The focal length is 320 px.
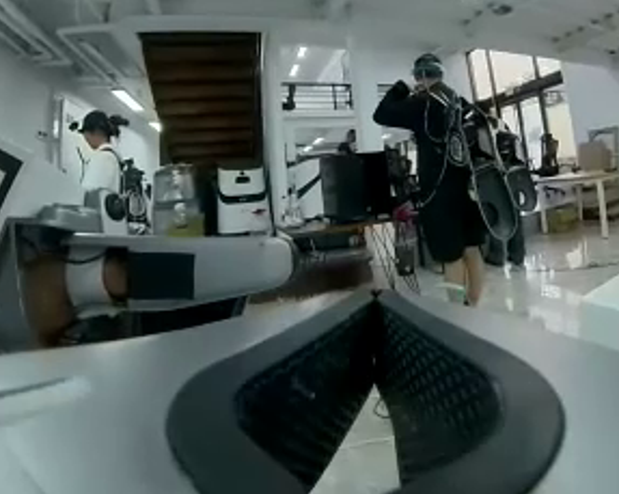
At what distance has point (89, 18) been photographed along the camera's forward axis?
2.382m

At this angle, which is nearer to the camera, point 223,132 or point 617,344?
point 617,344

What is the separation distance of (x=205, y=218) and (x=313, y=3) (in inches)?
104.07

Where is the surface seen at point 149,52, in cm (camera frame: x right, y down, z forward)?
(-182.8, -193.7, 302.0)

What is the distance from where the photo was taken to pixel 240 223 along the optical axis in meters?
3.664

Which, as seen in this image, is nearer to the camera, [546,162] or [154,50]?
[154,50]

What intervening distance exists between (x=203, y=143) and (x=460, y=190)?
3.660 metres

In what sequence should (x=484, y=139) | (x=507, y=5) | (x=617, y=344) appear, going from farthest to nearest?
(x=507, y=5), (x=484, y=139), (x=617, y=344)

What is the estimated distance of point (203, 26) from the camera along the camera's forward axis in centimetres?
258.0

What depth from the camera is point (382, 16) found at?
280.2 cm

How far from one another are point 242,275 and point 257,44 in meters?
3.768

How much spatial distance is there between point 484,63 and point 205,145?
438.4 cm

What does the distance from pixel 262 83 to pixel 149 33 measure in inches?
51.17

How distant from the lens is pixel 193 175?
12.207 ft

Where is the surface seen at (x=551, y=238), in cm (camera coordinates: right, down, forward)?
(285.2, 6.0, 329.2)

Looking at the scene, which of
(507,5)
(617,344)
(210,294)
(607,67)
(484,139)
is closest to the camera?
(210,294)

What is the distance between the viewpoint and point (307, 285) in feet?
10.028

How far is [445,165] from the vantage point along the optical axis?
164.1 cm

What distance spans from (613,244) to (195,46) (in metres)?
4.993

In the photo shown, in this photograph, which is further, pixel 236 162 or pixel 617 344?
pixel 236 162

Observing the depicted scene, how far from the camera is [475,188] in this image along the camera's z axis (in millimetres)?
1628

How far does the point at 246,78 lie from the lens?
3.609m

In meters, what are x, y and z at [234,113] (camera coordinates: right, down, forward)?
(-1.048, -1.693, 4.061)
